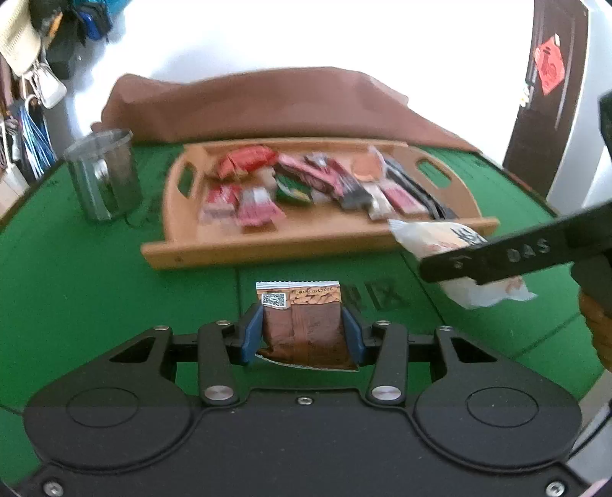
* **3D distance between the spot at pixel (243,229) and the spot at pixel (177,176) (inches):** 4.1
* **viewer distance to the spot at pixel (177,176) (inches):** 11.5
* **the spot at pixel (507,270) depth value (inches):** 4.4
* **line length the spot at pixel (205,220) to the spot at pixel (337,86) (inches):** 19.4
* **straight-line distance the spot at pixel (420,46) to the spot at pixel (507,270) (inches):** 44.3
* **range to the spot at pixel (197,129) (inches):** 18.9
